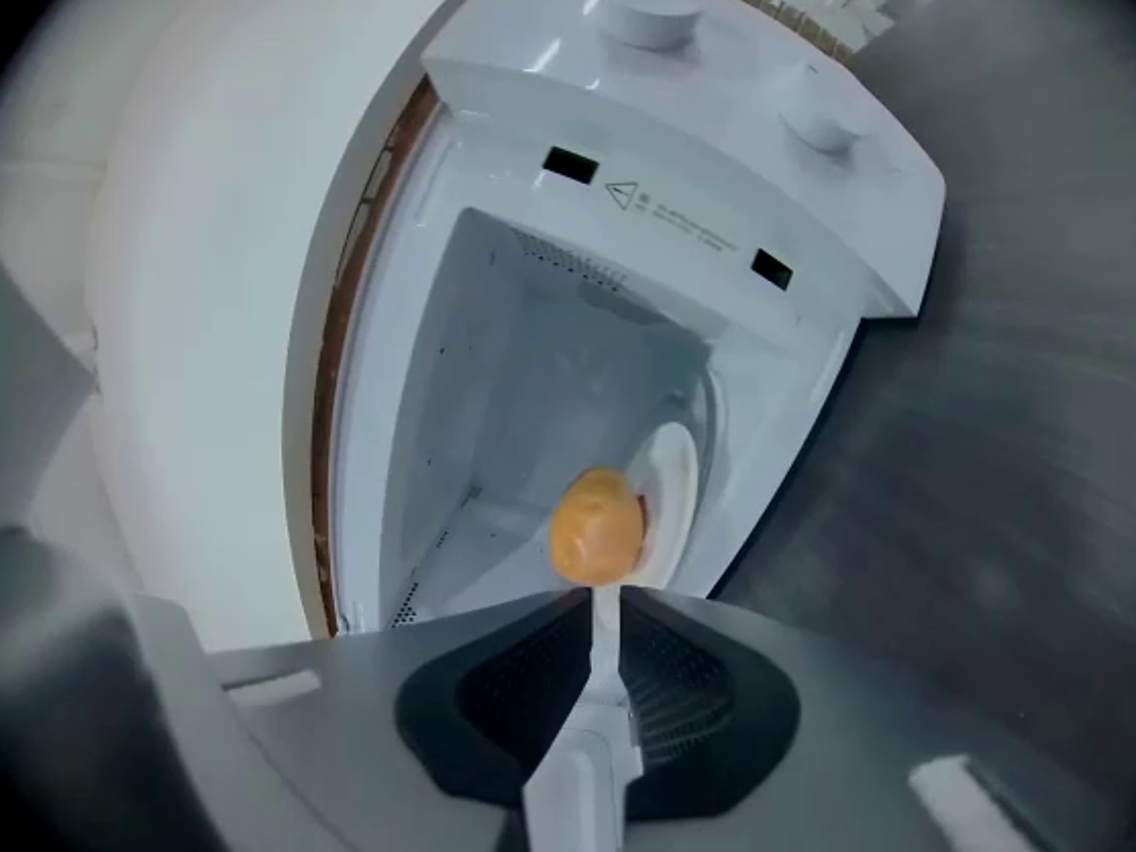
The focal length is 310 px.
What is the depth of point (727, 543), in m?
0.180
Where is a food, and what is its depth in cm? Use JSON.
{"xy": [596, 526], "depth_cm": 19.1}
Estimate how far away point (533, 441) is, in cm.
38.9
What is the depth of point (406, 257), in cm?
10.7
